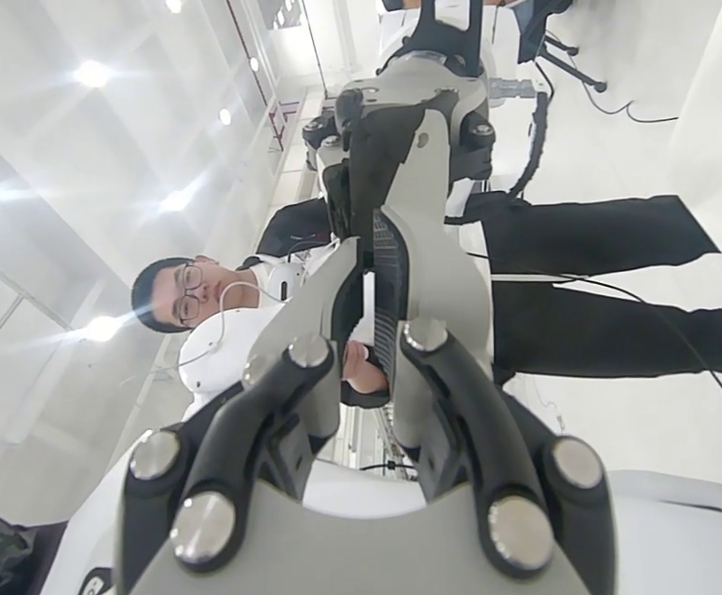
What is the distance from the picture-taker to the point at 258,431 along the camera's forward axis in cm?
7.8

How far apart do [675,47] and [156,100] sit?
15.353 ft

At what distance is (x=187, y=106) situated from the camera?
15.432 ft

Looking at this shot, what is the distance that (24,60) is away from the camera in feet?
10.380

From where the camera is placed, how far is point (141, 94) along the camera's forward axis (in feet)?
13.578

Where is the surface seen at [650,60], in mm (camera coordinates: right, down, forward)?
(1203, -988, 1574)

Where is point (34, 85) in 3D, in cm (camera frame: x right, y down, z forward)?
(-270.7, -177.5, 323.9)

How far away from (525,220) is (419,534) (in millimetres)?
868

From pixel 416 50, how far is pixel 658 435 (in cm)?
200.8

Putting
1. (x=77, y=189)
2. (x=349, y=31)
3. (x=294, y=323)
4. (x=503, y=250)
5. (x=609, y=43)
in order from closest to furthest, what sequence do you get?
1. (x=294, y=323)
2. (x=503, y=250)
3. (x=609, y=43)
4. (x=77, y=189)
5. (x=349, y=31)

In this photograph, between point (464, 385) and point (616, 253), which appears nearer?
point (464, 385)

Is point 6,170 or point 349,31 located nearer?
point 6,170

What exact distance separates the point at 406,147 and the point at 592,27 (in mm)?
2680

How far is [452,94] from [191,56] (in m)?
5.834

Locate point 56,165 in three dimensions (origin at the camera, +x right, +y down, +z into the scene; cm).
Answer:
(-260.4, -115.0, 343.7)

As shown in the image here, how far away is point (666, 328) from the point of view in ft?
2.778

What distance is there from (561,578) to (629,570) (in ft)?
1.327

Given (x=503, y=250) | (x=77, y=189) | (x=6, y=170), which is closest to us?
(x=503, y=250)

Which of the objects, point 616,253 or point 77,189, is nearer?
point 616,253

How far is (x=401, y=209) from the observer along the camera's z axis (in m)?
0.114

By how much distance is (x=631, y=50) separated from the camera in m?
1.704

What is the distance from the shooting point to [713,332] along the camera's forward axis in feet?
2.856

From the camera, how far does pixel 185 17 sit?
466.0cm
